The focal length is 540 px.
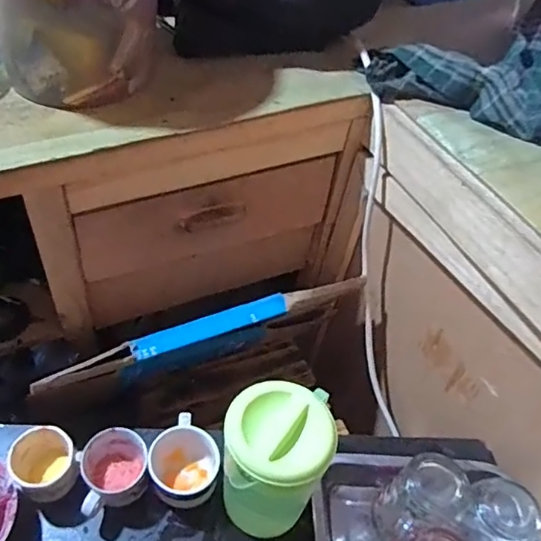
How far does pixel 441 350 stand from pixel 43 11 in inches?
27.82

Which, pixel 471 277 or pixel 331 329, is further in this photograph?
pixel 331 329

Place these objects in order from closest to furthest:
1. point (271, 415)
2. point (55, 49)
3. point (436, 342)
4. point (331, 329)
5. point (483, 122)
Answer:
point (271, 415) < point (55, 49) < point (483, 122) < point (436, 342) < point (331, 329)

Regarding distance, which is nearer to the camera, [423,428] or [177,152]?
[177,152]

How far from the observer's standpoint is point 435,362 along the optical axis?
855 millimetres

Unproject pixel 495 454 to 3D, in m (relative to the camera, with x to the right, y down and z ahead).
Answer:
(0.298, 0.254, 0.783)

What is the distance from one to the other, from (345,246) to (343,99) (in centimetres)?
27.5

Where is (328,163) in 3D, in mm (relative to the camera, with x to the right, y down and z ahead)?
(82, -162, 873)

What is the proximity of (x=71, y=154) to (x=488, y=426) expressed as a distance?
66.3 cm

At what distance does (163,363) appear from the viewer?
0.860 meters

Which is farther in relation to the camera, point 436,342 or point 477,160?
point 436,342

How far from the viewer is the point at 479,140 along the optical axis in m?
0.735

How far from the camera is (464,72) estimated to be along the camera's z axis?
0.765 m

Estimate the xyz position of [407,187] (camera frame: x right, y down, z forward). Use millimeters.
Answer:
(179, -111, 786)

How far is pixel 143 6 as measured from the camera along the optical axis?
69.5cm

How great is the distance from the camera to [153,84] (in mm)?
797

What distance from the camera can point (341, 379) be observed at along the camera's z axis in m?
1.127

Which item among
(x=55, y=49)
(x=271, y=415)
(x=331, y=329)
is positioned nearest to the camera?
(x=271, y=415)

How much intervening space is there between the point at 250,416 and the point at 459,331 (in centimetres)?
39.0

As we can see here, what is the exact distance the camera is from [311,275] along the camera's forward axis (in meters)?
1.082

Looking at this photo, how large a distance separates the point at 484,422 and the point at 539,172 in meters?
0.341

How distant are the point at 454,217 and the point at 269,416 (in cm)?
35.5

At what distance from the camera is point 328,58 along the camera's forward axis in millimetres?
963
